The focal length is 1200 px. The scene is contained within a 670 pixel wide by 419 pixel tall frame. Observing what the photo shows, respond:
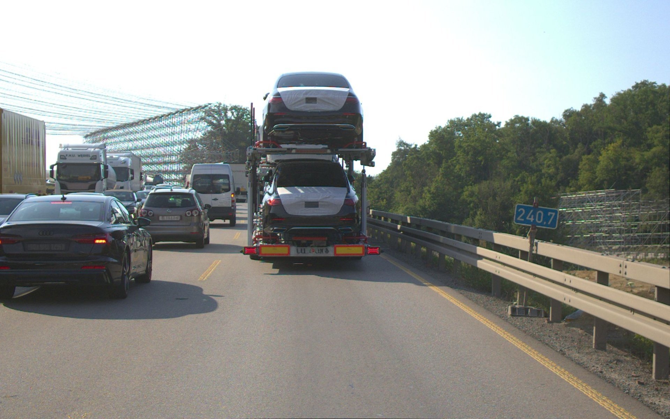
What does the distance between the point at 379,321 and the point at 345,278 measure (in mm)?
6911

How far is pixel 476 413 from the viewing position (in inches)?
331

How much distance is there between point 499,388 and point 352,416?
171 centimetres

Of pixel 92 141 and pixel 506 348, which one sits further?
pixel 92 141

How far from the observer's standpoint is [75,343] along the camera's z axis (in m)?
11.9

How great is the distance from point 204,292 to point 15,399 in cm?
893

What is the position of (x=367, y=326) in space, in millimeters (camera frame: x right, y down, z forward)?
(391, 1356, 13444)

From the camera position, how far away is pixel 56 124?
43.4 metres

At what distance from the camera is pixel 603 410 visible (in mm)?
8497

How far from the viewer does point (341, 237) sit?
2340 centimetres

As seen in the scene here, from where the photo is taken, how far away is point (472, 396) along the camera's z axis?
355 inches

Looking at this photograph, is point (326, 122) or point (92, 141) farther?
point (92, 141)

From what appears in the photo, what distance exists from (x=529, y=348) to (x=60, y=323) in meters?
5.47

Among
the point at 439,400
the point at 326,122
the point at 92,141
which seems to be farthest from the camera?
the point at 92,141

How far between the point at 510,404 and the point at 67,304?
27.9ft

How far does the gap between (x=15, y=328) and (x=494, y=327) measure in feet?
17.5

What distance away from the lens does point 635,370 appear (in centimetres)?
1094

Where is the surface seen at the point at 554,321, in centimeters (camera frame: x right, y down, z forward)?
(269, 140, 1454)

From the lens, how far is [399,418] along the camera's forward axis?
823 cm

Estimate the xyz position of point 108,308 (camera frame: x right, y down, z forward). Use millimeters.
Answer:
(-2906, 1325, 15492)

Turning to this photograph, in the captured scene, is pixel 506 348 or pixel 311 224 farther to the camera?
pixel 311 224

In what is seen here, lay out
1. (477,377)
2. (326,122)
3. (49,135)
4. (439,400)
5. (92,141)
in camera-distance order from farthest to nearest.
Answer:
(92,141)
(49,135)
(326,122)
(477,377)
(439,400)

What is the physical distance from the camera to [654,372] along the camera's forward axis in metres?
10.7
